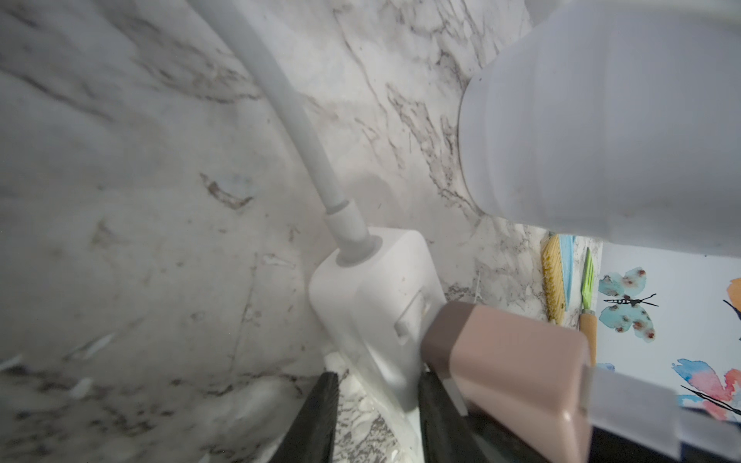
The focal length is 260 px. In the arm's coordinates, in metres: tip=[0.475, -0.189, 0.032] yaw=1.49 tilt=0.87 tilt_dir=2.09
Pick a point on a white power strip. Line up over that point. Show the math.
White power strip: at (373, 305)
Spot straight below the gripper: (374, 382)
Offset right in the image: about -0.013 m
Offset up in the image: about 0.031 m
Image right, in the arm's axes = (cos(yaw), sin(yaw)) = (cos(1.49), sin(1.49)) = (0.081, 0.997)
Image up, in the arm's axes = (-sin(yaw), cos(yaw)) = (-0.997, 0.081)
Move = offset right * image right + offset up * image up = -0.013 * (0.081, 0.997) + 0.031 * (-0.997, 0.081) = (-0.032, -0.010) m
Target = tip + move = (0.475, -0.189) + (-0.032, -0.010) = (0.443, -0.199) m
Distance to move = sqrt((-0.032)^2 + (-0.010)^2) = 0.034 m
Lined up to begin with (within 0.02 m)? 0.034 >= 0.02, so no
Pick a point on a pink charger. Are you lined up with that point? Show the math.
Pink charger: at (505, 360)
Spot straight below the gripper: (374, 382)
Offset right in the image: about 0.014 m
Offset up in the image: about 0.017 m
Image right, in the arm's axes = (cos(yaw), sin(yaw)) = (cos(1.49), sin(1.49)) = (0.081, 0.997)
Image up, in the arm's axes = (-sin(yaw), cos(yaw)) = (-0.997, 0.081)
Move = offset right * image right + offset up * image up = 0.014 * (0.081, 0.997) + 0.017 * (-0.997, 0.081) = (-0.016, 0.015) m
Target = tip + move = (0.475, -0.189) + (-0.016, 0.015) = (0.459, -0.174) m
Distance to move = sqrt((-0.016)^2 + 0.015^2) = 0.022 m
Lined up (within 0.02 m)? 0.022 >= 0.02, so no
